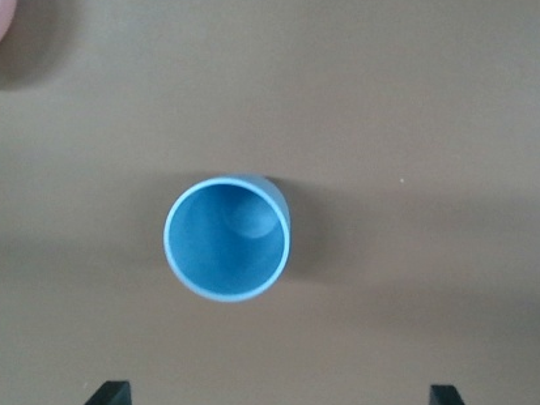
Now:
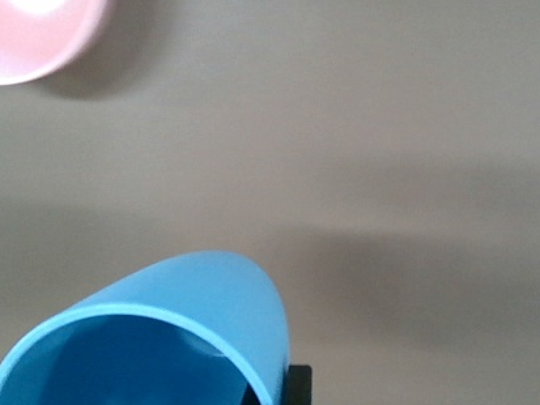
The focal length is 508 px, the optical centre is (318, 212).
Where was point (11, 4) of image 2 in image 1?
out of view
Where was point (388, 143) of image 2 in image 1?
[256, 125]
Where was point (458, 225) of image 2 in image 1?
[319, 196]
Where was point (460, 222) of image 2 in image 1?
[321, 194]
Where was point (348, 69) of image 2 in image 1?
[219, 64]
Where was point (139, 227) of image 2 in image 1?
[50, 199]
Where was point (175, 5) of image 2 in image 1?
[75, 12]
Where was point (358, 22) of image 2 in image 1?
[225, 25]
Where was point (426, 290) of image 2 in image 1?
[296, 254]
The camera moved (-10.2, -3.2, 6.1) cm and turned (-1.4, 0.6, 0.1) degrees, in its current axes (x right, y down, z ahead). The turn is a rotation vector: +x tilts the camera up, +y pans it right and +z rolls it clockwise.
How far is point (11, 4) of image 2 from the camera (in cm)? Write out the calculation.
In image 1: out of view, so can't triangulate
Depth ≈ 31.1 cm
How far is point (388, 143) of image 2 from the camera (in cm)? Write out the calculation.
In image 1: (256, 125)
Lens distortion: small
Corrected for the turn = (256, 125) rotated by (1.4, -0.6, -0.1) degrees = (250, 112)
Shift in x = 250 - 388 = -138 px
Pixels from centre = 250 - 318 = -68 px
Depth = (focal length * move right - pixels from centre * move ahead) / shift = (508 * (-10.2) - (-68) * 6.1) / (-138) = (-5181.6 - (-414.8)) / (-138) = -4766.8 / (-138) = 34.5 cm
